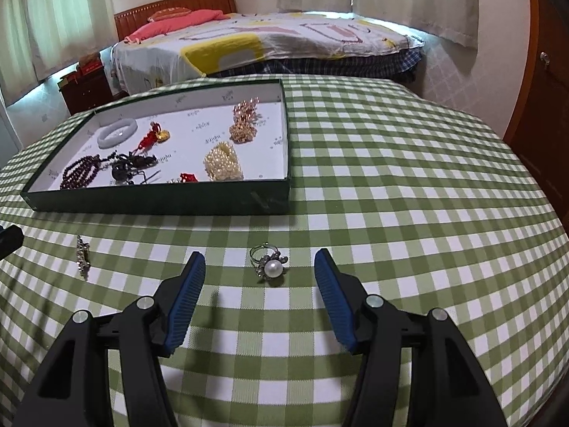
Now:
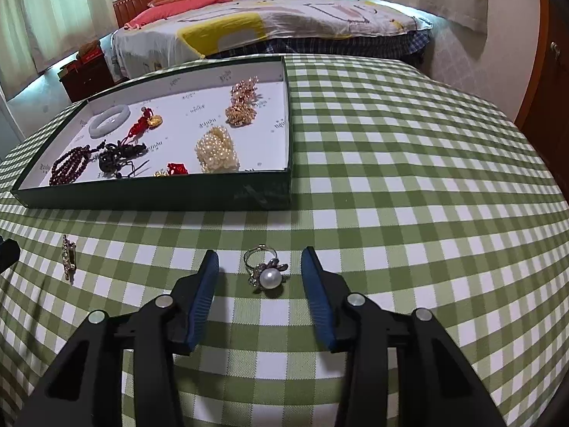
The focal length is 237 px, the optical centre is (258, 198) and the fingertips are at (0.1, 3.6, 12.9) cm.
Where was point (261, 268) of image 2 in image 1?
[266, 259]
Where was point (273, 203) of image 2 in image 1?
[274, 208]
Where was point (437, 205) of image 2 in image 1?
[418, 210]
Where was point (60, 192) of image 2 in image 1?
[72, 196]
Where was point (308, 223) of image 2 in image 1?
[304, 225]
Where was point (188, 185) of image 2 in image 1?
[199, 191]
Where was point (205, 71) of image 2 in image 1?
[208, 91]
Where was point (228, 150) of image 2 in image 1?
[234, 163]
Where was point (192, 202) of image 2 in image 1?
[202, 206]
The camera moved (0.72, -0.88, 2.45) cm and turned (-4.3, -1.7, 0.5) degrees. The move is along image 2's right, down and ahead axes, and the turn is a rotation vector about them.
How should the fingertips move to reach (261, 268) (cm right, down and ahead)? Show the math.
Same point in image 1: (266, 259)
Lens distortion: small
With the camera's turn undone = (266, 259) rotated by (4.3, 1.7, -0.5) degrees = (273, 240)
Shift in y = 240 - 268 = -28 px
Pixels from centre = 240 - 198 = 42 px
Depth = (focal length × move down - pixels from centre × move ahead) / shift = (237 × (-0.88) - 42 × 2.45) / (-28) = (-208.56 - 102.9) / (-28) = -311.46 / (-28) = 11.1 cm
Right of the camera = (x - centre x) × depth / focal length = (261 - 258) × 11.1 / 237 = 0.1 cm
Down from the camera = (y - centre y) × depth / focal length = (268 - 198) × 11.1 / 237 = 3.3 cm
Offset = (right, down, depth) - fingertips = (0.1, 3.3, 11.1) - (0.1, 3.6, 12.9) = (0.0, -0.3, -1.8) cm
Between the fingers? yes
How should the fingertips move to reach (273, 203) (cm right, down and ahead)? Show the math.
Same point in image 1: (274, 208)
Lens distortion: small
With the camera's turn undone = (274, 208) rotated by (4.3, 1.7, -0.5) degrees = (281, 190)
Shift in y = 190 - 203 = -13 px
Pixels from centre = 190 - 198 = -8 px
Depth = (focal length × move down - pixels from centre × move ahead) / shift = (237 × (-0.88) - (-8) × 2.45) / (-13) = (-208.56 - (-19.6)) / (-13) = -188.96 / (-13) = 14.5 cm
Right of the camera = (x - centre x) × depth / focal length = (273 - 258) × 14.5 / 237 = 0.9 cm
Down from the camera = (y - centre y) × depth / focal length = (203 - 198) × 14.5 / 237 = 0.3 cm
Offset = (right, down, depth) - fingertips = (0.9, 0.3, 14.5) - (0.1, 3.6, 12.9) = (0.8, -3.3, 1.6) cm
Between the fingers? no
